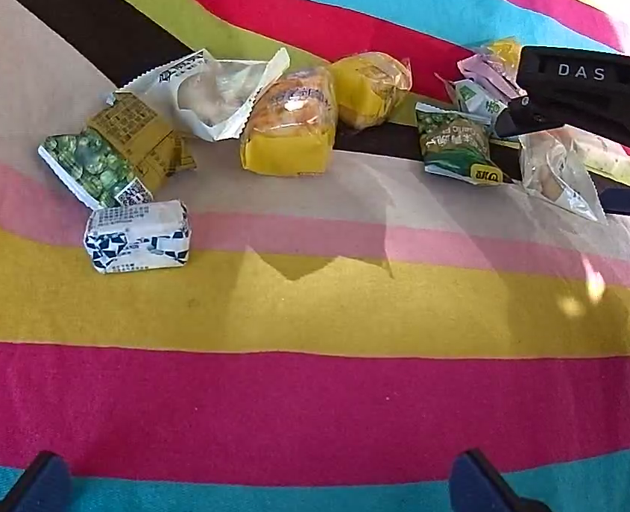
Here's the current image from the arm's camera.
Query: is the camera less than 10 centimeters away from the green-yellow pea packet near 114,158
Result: No.
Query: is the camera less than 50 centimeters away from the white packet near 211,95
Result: Yes.
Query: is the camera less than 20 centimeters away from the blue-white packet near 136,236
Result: Yes.
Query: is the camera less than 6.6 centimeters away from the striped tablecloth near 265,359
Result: No.
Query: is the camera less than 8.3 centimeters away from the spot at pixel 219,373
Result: No.
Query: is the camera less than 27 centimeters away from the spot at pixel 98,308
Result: Yes.
